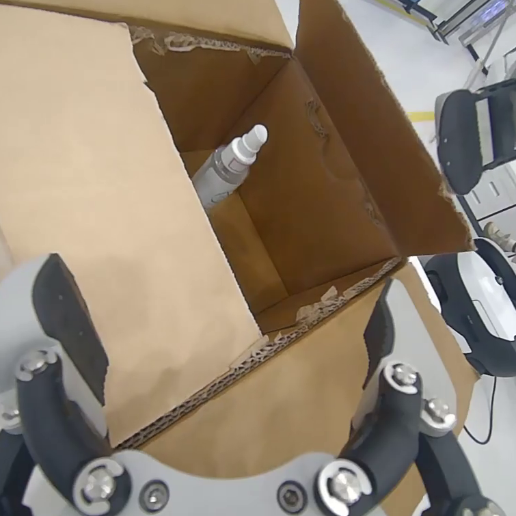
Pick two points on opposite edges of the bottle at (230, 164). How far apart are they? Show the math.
Real span: about 3.7 cm
Endpoints: (216, 148), (244, 179)
Apparent span = sqrt((244 - 216)^2 + (179 - 148)^2) = 42 px
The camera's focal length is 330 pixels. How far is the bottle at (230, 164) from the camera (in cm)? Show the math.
Distance from the camera = focal length * real span / apparent span = 330 * 3.7 / 42 = 29.1 cm
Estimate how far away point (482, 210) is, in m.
2.52
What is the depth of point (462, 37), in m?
4.31
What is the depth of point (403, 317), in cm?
10.0
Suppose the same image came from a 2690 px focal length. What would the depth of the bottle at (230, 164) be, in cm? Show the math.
Distance from the camera = focal length * real span / apparent span = 2690 * 3.7 / 42 = 237.0 cm
